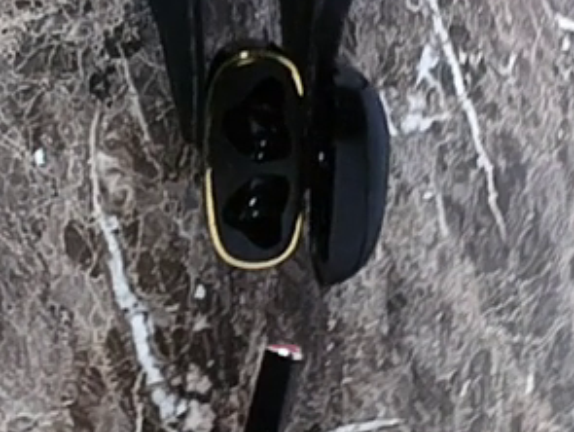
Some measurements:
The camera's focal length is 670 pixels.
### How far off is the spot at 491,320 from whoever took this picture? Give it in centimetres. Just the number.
28.6

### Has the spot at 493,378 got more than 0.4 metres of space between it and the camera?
no

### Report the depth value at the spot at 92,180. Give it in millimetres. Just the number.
216

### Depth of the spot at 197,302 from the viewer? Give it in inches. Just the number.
9.0

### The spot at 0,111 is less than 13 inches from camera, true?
yes

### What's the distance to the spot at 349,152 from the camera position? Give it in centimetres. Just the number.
13.9

